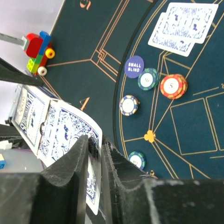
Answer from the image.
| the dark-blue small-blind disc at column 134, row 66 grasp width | 45 mm |
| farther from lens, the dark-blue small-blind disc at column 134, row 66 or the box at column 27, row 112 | the dark-blue small-blind disc |
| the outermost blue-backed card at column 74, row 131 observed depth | 169 mm |
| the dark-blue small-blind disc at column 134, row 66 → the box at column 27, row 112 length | 267 mm |
